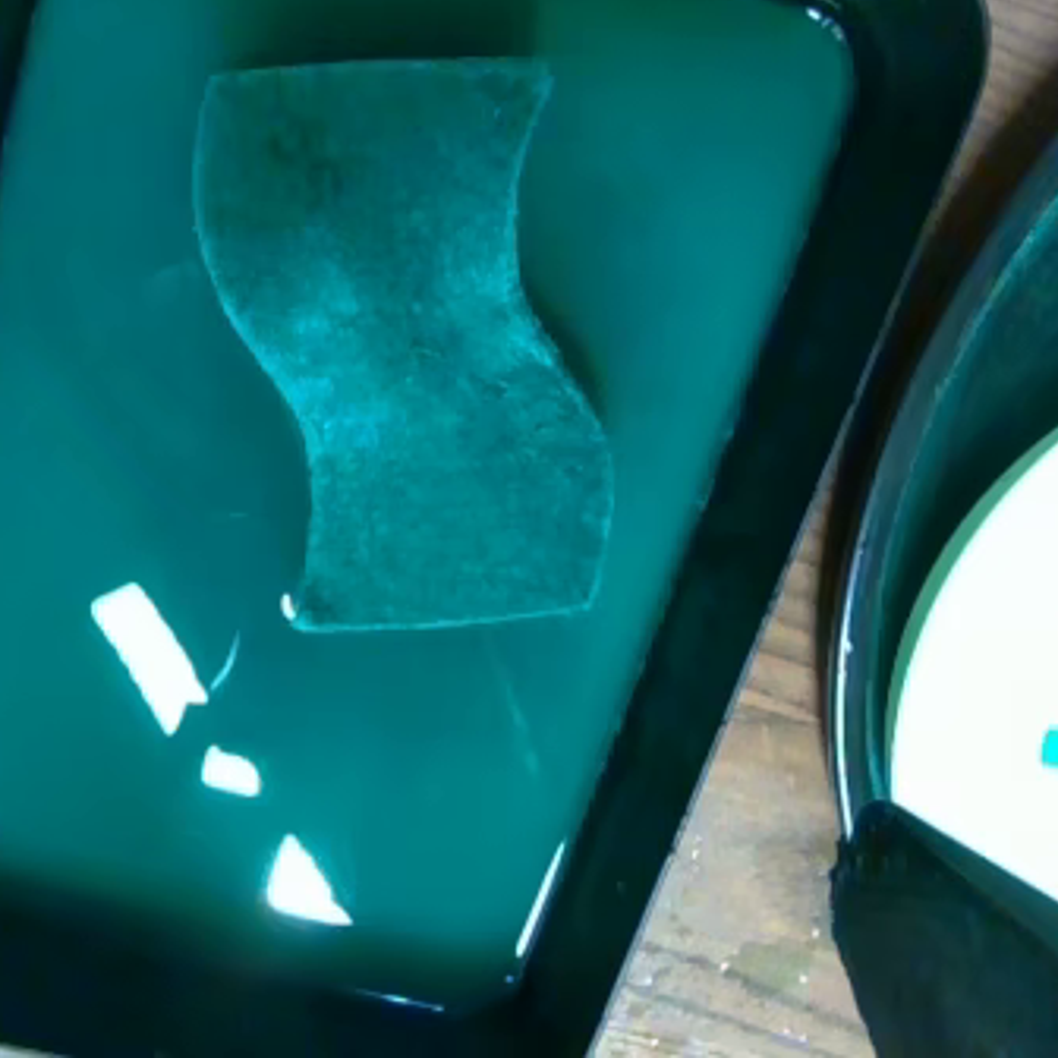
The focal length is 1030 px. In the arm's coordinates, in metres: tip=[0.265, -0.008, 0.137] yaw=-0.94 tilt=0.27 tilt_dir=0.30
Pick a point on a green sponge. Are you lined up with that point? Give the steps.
Green sponge: pixel (360, 155)
Going straight down, the gripper lands at: (356, 534)
Offset right in the picture ≈ 0.000 m
Offset up in the picture ≈ 0.075 m
Picture right, in the arm's axes = (cos(yaw), sin(yaw)) = (cos(-0.94), sin(-0.94)) = (0.590, -0.808)
Picture up, in the arm's axes = (-sin(yaw), cos(yaw)) = (0.808, 0.590)
Move = offset right × picture right + offset up × picture up = 0.000 × (0.590, -0.808) + 0.075 × (0.808, 0.590) = (0.061, 0.044) m
Target = tip + move = (0.265, -0.008) + (0.061, 0.044) = (0.326, 0.036) m
Length of the move = √(0.061² + 0.044²) = 0.075 m
Lined up (within 0.02 m)? 0.075 ≥ 0.02, so no
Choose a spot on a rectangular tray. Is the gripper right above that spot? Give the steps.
Rectangular tray: pixel (102, 999)
Going straight down, the gripper lands at: (356, 534)
Offset right in the picture ≈ -0.061 m
Offset up in the picture ≈ -0.119 m
Picture right, in the arm's axes = (cos(yaw), sin(yaw)) = (cos(-0.94), sin(-0.94)) = (0.590, -0.808)
Picture up, in the arm's axes = (-sin(yaw), cos(yaw)) = (0.808, 0.590)
Move = offset right × picture right + offset up × picture up = -0.061 × (0.590, -0.808) + (-0.119) × (0.808, 0.590) = (-0.132, -0.021) m
Target = tip + move = (0.265, -0.008) + (-0.132, -0.021) = (0.133, -0.029) m
Length of the move = √((-0.132)² + (-0.021)²) = 0.134 m
Lined up (within 0.02 m)? 0.134 ≥ 0.02, so no
